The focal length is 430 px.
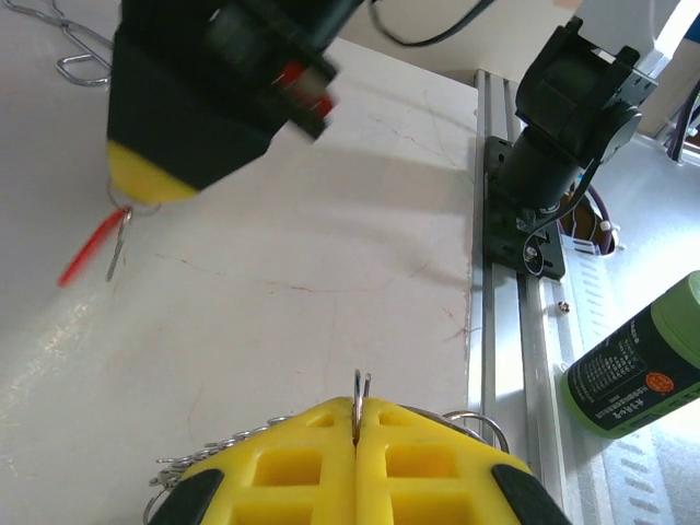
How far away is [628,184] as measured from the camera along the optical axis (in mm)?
511

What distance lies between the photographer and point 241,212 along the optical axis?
31.3 centimetres

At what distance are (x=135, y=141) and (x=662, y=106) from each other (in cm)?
70.8

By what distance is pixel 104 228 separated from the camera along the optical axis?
0.274 m

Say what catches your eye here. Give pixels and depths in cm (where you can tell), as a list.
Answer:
- keyring [357,394]
- red key [89,249]: 26.0 cm

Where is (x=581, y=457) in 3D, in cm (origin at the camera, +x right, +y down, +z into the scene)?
(13.7, 11.6, 25.2)

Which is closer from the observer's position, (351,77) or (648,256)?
(648,256)

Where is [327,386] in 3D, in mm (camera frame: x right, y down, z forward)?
(-13, 70, 242)

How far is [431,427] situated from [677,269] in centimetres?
45.7

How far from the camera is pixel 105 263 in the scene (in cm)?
25.7

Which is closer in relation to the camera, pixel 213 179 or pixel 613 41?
pixel 213 179

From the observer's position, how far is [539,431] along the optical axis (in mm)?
258

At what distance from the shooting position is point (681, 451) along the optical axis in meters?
0.275

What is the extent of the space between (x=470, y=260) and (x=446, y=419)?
0.139m

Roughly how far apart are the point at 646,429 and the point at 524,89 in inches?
10.17

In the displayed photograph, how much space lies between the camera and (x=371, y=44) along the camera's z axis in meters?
0.634

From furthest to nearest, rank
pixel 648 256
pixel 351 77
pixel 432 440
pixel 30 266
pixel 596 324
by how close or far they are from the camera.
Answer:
pixel 351 77, pixel 648 256, pixel 596 324, pixel 30 266, pixel 432 440

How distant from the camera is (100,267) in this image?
25.4 cm
